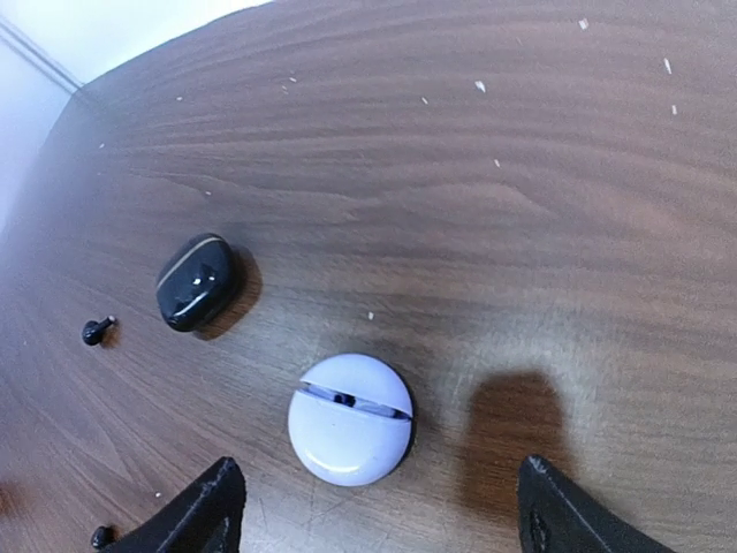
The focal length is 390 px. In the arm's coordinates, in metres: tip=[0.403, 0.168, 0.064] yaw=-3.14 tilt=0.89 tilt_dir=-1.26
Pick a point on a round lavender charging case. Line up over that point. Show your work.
Round lavender charging case: pixel (350, 417)
Going straight down, the gripper lands at: (429, 467)
Gap right in the picture ~ -0.022 m
Gap up in the picture ~ 0.020 m
Picture right, in the arm's axes = (cos(yaw), sin(yaw)) = (cos(-3.14), sin(-3.14)) = (-1.000, -0.002)
Picture up, in the arm's axes = (-sin(yaw), cos(yaw)) = (0.002, -1.000)
Move = gap right * picture right + gap up * picture up = -0.022 * (-1.000, -0.002) + 0.020 * (0.002, -1.000) = (0.022, -0.020) m
Goal = tip + move = (0.403, 0.168) + (0.022, -0.020) = (0.425, 0.148) m
Length of the move = sqrt(0.022**2 + (-0.020)**2) = 0.030 m
Lined up before the move (within 0.02 m)? 0.030 >= 0.02, so no
